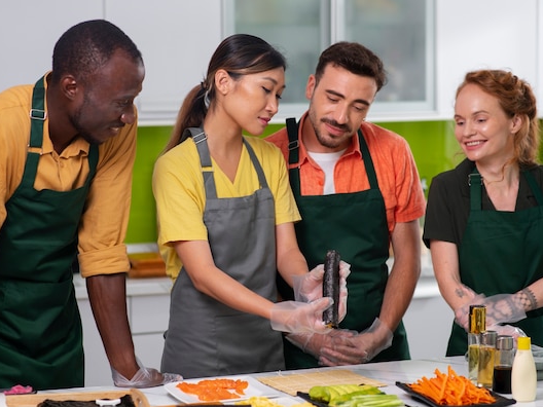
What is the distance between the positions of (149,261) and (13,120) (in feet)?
6.35

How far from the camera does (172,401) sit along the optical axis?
7.54 feet

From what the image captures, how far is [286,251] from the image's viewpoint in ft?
9.45

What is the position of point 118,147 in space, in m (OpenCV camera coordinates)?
(-0.43, -0.16, 2.68)

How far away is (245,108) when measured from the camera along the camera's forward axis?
9.01ft

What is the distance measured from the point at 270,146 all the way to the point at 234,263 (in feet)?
1.33

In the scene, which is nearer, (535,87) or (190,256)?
(190,256)

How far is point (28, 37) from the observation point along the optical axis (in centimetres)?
406

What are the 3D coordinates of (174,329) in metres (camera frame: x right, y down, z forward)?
(-0.29, 0.37, 2.86)

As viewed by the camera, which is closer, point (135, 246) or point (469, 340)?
point (469, 340)

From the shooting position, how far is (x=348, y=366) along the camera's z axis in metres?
2.69

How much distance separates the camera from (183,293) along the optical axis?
2.82m

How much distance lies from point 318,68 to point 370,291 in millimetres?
725

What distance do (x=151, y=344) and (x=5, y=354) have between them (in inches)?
63.9

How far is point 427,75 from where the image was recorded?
4735 millimetres

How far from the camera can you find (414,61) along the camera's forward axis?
4715mm

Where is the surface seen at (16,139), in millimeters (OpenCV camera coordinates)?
(-654, -165, 2464)

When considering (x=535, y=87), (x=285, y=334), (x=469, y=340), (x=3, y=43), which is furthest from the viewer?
(x=535, y=87)

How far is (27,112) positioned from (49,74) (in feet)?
0.45

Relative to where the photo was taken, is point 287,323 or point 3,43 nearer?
point 287,323

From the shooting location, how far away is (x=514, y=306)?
111 inches

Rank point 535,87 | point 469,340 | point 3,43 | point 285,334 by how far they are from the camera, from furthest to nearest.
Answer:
point 535,87 > point 3,43 > point 285,334 > point 469,340

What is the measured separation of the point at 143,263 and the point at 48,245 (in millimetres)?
1734
